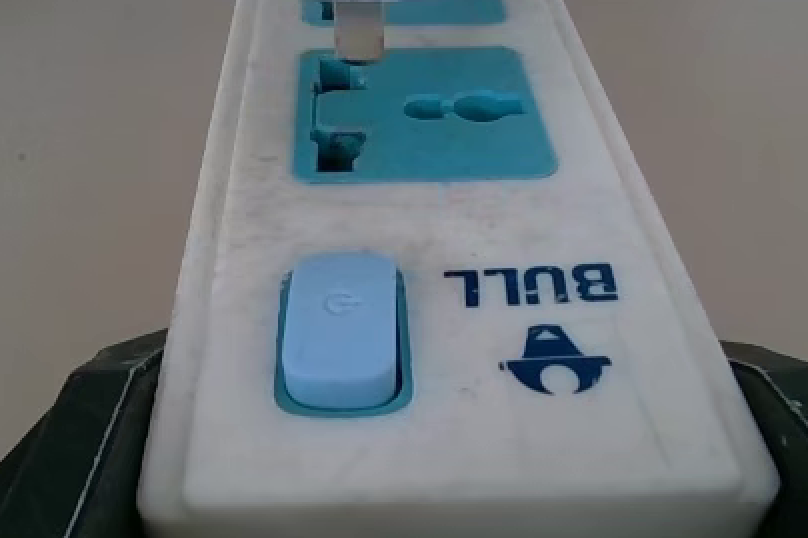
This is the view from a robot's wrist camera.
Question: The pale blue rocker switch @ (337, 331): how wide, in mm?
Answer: Best guess: 11 mm.

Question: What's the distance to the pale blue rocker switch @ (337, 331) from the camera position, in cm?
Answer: Estimated at 7.4 cm.

